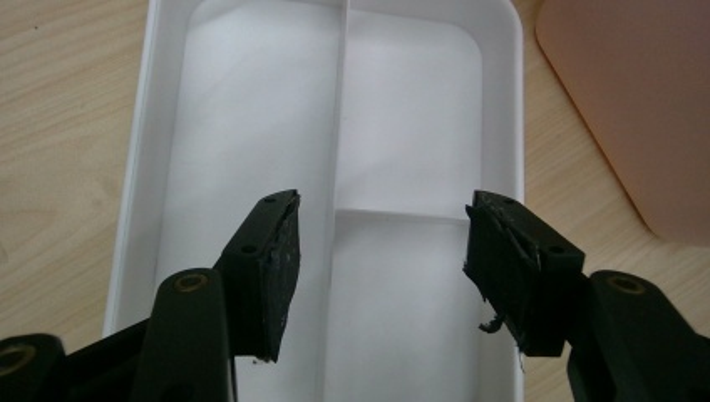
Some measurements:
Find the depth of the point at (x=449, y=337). 17.1 centimeters.
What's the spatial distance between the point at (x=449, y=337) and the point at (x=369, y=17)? 16.3 centimeters.
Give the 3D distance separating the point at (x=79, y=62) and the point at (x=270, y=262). 15.9 centimeters.
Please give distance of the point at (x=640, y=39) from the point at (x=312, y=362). 19.1 centimeters.
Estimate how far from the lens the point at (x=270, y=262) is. 7.5 centimeters.
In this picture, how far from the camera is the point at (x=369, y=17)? 18.5 centimeters.
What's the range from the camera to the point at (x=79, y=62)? 16.4 centimeters.
